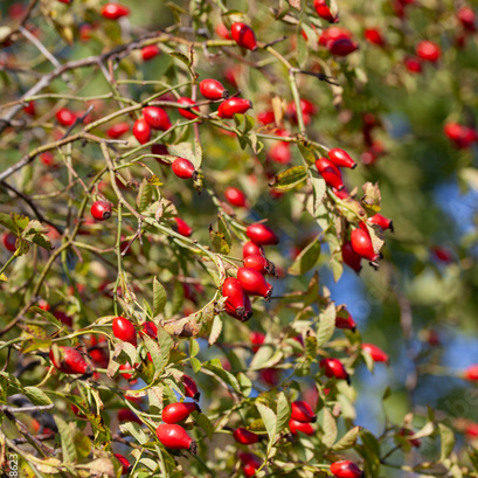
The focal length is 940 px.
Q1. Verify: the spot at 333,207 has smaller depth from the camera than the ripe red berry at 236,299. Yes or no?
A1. No.

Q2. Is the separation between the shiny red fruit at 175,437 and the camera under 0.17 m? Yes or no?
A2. No.

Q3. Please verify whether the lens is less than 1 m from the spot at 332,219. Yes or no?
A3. Yes.

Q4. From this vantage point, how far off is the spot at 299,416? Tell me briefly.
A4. About 0.485 m.

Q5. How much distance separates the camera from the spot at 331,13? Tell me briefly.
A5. Around 0.524 m.

